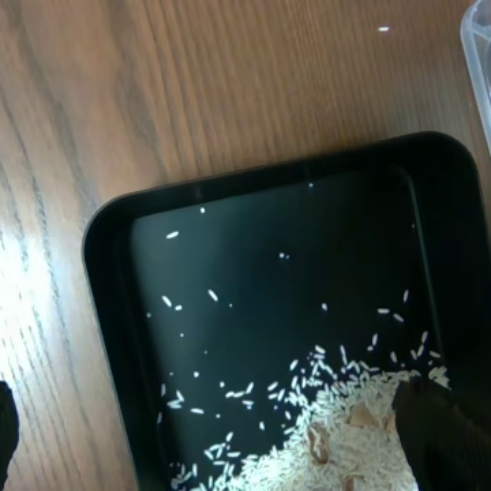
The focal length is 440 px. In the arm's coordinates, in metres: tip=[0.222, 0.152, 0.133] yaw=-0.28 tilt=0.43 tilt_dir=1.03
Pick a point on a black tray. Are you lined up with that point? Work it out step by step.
Black tray: at (368, 212)
Spot straight below the gripper: (171, 297)
Gap right in the picture ≈ 0.108 m
Gap up in the picture ≈ 0.047 m
Picture right, in the arm's axes = (cos(yaw), sin(yaw)) = (cos(-0.28), sin(-0.28)) = (0.961, -0.276)
Picture up, in the arm's axes = (-sin(yaw), cos(yaw)) = (0.276, 0.961)
Move = gap right * picture right + gap up * picture up = 0.108 * (0.961, -0.276) + 0.047 * (0.276, 0.961) = (0.117, 0.015) m
Target = tip + move = (0.222, 0.152) + (0.117, 0.015) = (0.339, 0.167) m
Length of the move = sqrt(0.117^2 + 0.015^2) = 0.118 m
Lined up (within 0.02 m)? 0.118 >= 0.02, so no
